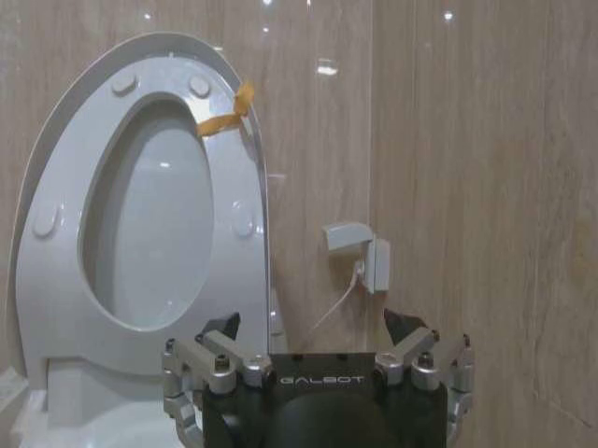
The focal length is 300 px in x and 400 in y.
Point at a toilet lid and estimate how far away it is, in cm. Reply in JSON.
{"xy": [144, 245], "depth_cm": 52.4}
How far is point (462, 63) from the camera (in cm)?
49.0
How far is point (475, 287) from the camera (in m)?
0.440
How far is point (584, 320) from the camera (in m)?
0.288
